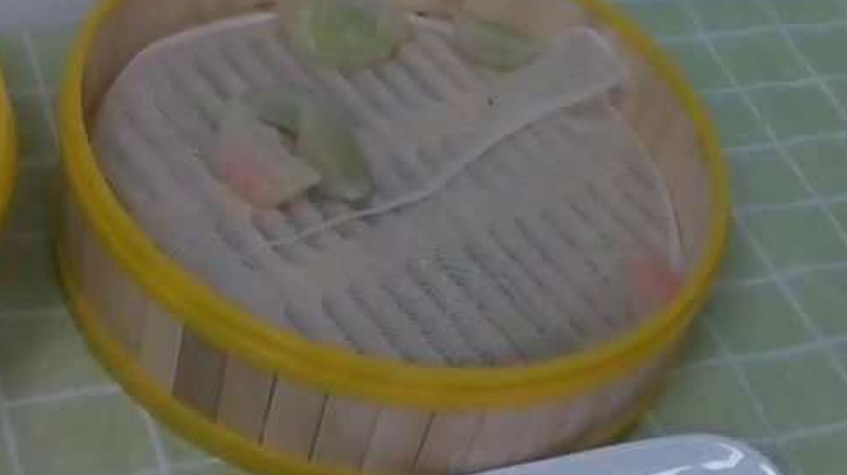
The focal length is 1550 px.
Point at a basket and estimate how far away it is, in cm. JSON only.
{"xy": [334, 419], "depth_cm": 51.9}
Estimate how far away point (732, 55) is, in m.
0.78
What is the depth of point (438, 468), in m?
0.54
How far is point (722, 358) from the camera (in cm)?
63.8
